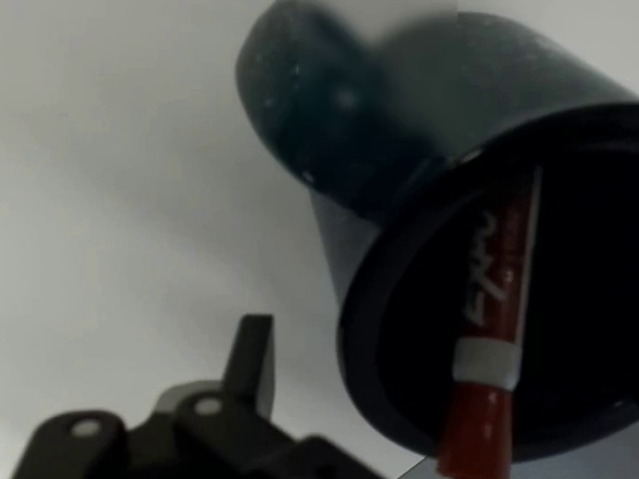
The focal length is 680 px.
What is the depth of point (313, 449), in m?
0.096
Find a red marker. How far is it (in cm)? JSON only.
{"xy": [486, 360], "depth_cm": 17.6}
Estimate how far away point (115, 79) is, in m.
0.204
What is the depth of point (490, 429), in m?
0.172
